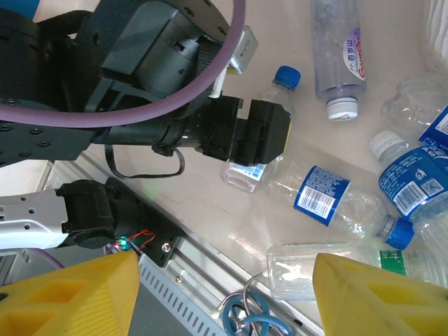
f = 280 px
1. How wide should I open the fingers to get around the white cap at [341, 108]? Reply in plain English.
Around 3.0 centimeters, I'd say.
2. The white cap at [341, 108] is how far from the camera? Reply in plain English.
It's about 30.1 centimeters away.
